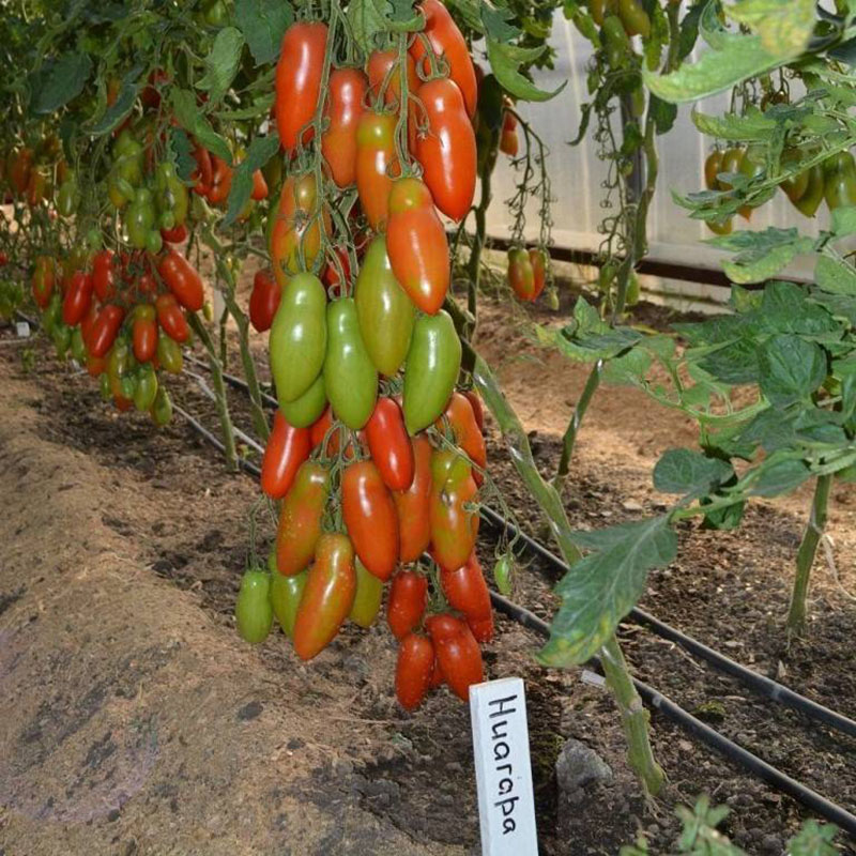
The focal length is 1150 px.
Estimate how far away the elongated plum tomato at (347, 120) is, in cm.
116.6
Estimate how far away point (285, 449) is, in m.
1.365
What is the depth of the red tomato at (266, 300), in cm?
194.4
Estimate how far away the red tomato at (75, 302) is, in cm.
263.3
